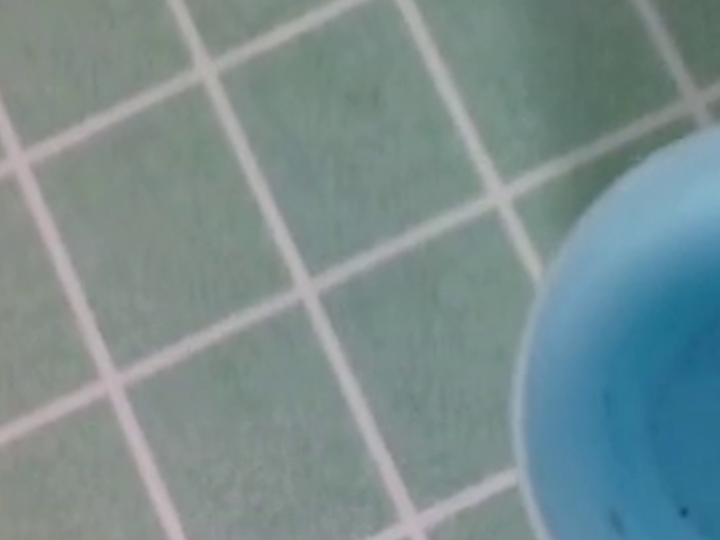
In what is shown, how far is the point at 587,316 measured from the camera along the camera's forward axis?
12.09 inches

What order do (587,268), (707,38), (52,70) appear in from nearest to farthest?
(587,268), (707,38), (52,70)

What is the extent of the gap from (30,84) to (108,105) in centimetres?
1.9

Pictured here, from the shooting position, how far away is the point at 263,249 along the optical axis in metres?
0.351

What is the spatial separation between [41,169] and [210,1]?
0.053 metres

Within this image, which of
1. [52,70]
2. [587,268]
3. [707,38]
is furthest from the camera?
[52,70]

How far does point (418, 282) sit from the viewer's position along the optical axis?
34.2cm

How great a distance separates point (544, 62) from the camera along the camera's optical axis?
34.3 cm

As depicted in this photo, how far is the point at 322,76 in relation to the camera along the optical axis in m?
0.354

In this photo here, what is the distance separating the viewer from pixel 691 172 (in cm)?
29.9

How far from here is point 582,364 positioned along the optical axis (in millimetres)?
308

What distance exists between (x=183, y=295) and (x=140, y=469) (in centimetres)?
3.8

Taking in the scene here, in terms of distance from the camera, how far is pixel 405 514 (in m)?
0.336

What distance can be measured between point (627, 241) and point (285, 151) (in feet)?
0.278

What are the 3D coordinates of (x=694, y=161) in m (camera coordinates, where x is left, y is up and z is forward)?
(-0.062, 0.020, 0.298)

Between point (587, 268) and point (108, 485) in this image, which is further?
point (108, 485)

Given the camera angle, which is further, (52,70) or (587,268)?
(52,70)

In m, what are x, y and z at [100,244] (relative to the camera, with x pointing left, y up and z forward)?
(0.056, 0.006, 0.359)

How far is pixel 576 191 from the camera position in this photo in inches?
13.27

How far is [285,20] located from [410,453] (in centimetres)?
9.9

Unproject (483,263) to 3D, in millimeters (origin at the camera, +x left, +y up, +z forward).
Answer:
(-26, 1, 340)

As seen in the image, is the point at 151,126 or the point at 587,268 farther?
the point at 151,126

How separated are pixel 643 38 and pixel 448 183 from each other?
5.2cm
